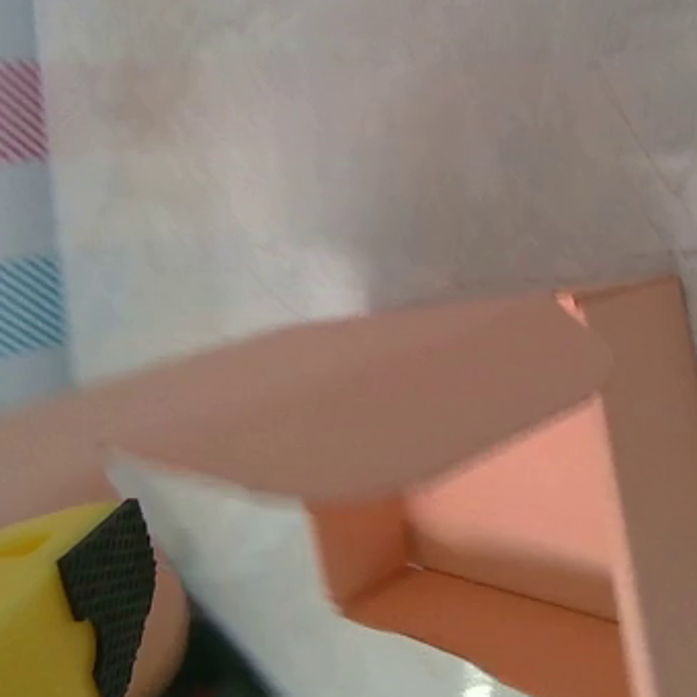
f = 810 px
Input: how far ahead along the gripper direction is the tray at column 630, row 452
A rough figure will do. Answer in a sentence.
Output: The tray at column 630, row 452 is 3 inches ahead.
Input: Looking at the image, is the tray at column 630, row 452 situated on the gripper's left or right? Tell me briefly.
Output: Right, that's it.
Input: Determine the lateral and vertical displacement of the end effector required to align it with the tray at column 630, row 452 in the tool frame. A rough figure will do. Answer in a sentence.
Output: Move 2 inches to the right and 2 inches down.
